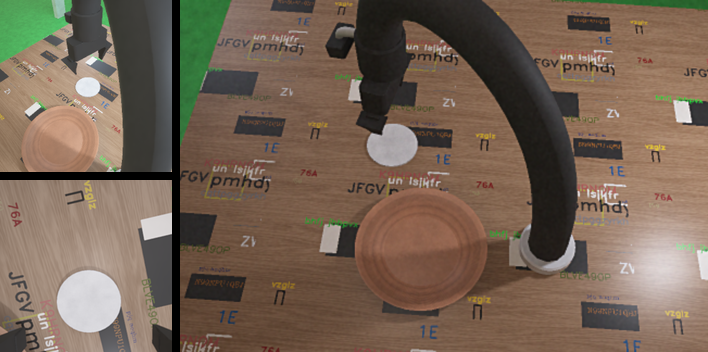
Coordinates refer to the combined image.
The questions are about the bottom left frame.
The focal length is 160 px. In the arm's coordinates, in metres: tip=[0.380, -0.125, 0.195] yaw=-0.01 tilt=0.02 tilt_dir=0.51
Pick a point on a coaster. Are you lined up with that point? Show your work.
Coaster: pixel (89, 301)
Going straight down, the gripper lands at: (92, 299)
Offset right in the picture ≈ -0.005 m
Offset up in the picture ≈ -0.002 m
Picture right, in the arm's axes = (cos(yaw), sin(yaw)) = (cos(-0.01), sin(-0.01)) = (1.000, -0.010)
Picture up, in the arm's axes = (-sin(yaw), cos(yaw)) = (0.010, 1.000)
Move = offset right * picture right + offset up * picture up = -0.005 * (1.000, -0.010) + (-0.002) * (0.010, 1.000) = (-0.005, -0.002) m
Goal = tip + move = (0.380, -0.125) + (-0.005, -0.002) = (0.375, -0.127) m
Distance to move = sqrt((-0.005)^2 + (-0.002)^2) = 0.005 m
Lined up (within 0.02 m)? 0.005 < 0.02, so yes
